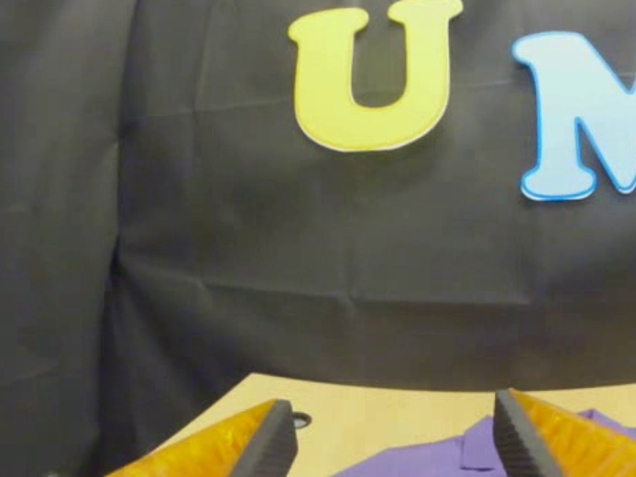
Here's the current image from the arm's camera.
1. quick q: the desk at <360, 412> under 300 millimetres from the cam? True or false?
false
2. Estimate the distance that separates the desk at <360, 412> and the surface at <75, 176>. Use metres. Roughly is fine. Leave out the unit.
0.90
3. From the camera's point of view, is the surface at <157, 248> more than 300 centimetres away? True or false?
false
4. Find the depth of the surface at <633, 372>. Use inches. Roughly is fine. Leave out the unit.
24
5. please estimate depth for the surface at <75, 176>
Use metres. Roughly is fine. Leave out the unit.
0.99
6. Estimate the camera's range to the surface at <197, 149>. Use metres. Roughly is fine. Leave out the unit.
0.98
